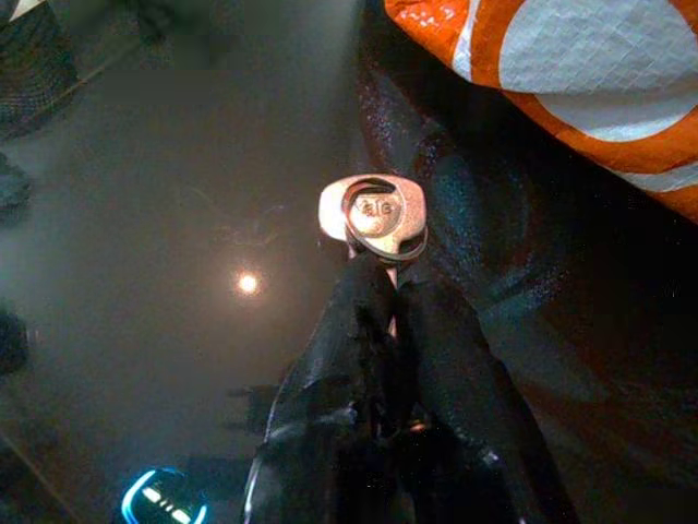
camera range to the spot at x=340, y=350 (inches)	2.7
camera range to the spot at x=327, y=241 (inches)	4.5
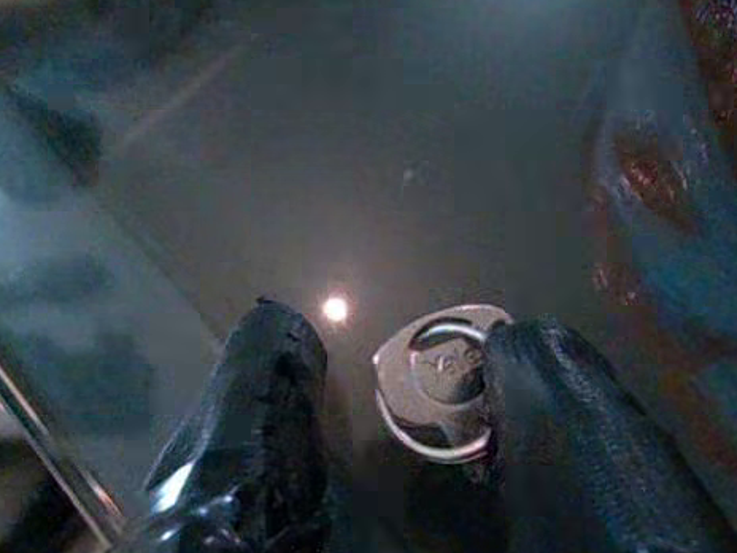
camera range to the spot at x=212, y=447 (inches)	2.5
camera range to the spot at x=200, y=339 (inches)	5.0
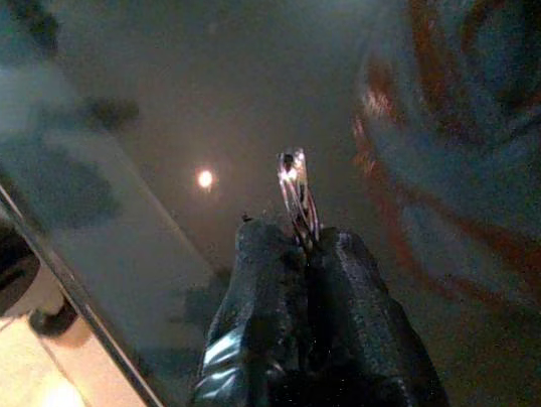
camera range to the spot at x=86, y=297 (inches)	5.7
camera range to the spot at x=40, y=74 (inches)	7.5
